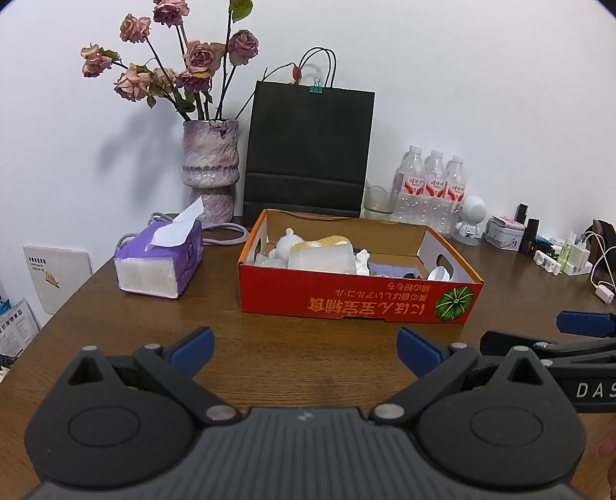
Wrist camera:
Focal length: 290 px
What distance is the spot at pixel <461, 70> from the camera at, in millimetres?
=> ~560 mm
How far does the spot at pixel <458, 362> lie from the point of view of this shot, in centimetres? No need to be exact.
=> ~8 cm
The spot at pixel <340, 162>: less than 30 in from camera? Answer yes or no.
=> yes
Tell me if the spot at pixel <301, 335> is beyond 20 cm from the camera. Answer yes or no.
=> yes
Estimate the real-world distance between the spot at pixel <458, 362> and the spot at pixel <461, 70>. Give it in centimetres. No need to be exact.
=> ~80 cm
